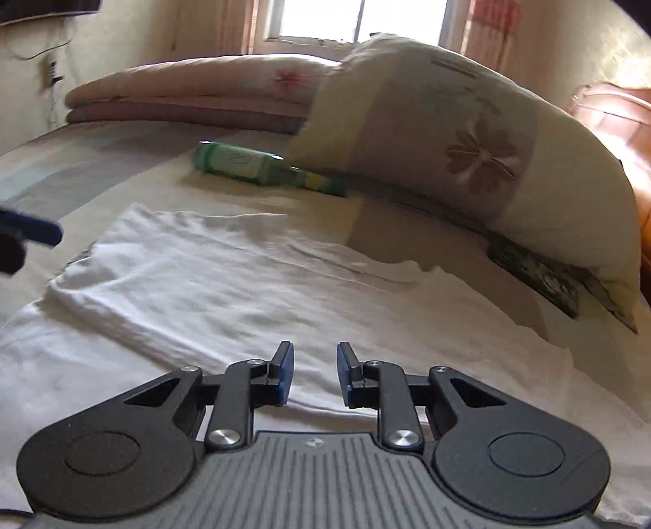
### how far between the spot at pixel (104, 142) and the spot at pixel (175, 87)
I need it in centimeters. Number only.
25.6

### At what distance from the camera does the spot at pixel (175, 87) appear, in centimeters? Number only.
65.8

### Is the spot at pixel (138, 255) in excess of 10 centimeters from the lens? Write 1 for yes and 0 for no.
1

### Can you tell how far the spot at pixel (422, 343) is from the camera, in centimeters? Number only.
22.2

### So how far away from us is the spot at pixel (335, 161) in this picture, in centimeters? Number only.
43.3

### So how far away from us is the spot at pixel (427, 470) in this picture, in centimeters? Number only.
4.7

